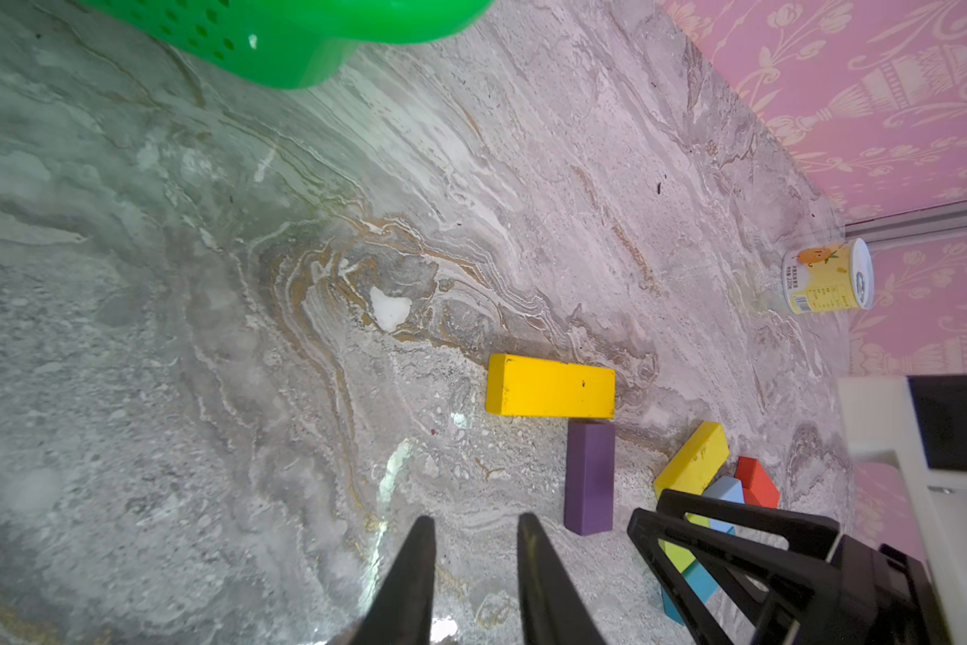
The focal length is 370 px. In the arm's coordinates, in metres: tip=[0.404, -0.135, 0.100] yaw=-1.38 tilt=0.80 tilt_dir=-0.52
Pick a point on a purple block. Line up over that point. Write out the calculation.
Purple block: pixel (592, 439)
Where the gripper would land: (371, 460)
Error right in the image ≈ 0.131 m
Error up in the image ≈ -0.003 m
Image right, in the arm's axes = (cos(yaw), sin(yaw)) = (cos(-1.38), sin(-1.38)) = (0.190, -0.982)
Image up, in the arm's axes = (-sin(yaw), cos(yaw)) = (0.982, 0.190)
Move = error right × image right + error up × image up = 0.131 × (0.190, -0.982) + (-0.003) × (0.982, 0.190) = (0.022, -0.129) m
New position = tip + move = (0.404, -0.135) + (0.022, -0.129) = (0.426, -0.264) m
Distance to move = √(0.022² + (-0.129)²) = 0.131 m
Lined up before the move (within 0.02 m)? 0.131 ≥ 0.02, so no
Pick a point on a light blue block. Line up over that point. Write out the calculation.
Light blue block: pixel (730, 484)
Where the gripper would land: (371, 460)
Error right in the image ≈ 0.306 m
Error up in the image ≈ -0.056 m
Image right, in the arm's axes = (cos(yaw), sin(yaw)) = (cos(-1.38), sin(-1.38)) = (0.190, -0.982)
Image up, in the arm's axes = (-sin(yaw), cos(yaw)) = (0.982, 0.190)
Move = error right × image right + error up × image up = 0.306 × (0.190, -0.982) + (-0.056) × (0.982, 0.190) = (0.003, -0.311) m
New position = tip + move = (0.404, -0.135) + (0.003, -0.311) = (0.407, -0.446) m
Distance to move = √(0.003² + (-0.311)²) = 0.311 m
Lined up before the move (within 0.02 m)? 0.311 ≥ 0.02, so no
